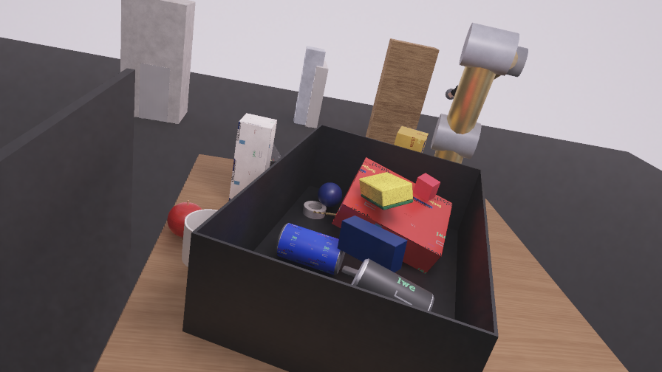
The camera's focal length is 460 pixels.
1. Seen from the camera, which is farther off, the sponge @ (386, 190) or the box @ (252, 150)?
The box
2. How far away from the viewer does the can @ (309, 249) sit? Report lengths in m.
0.841m
3. Quick check: how far is point (210, 260) from point (354, 310)? Report lengths in m.
0.200m
4. Tell me the distance from the viewpoint to the block @ (426, 187). Report lengths in m.
0.968m
5. Check: point (199, 249) nearer than 1m to camera?
Yes
6. Which of point (131, 91) and point (210, 260) is at the greater distance from the camera?
Point (131, 91)
7. Is point (233, 200) or point (354, 310) the nearer one?
Point (354, 310)
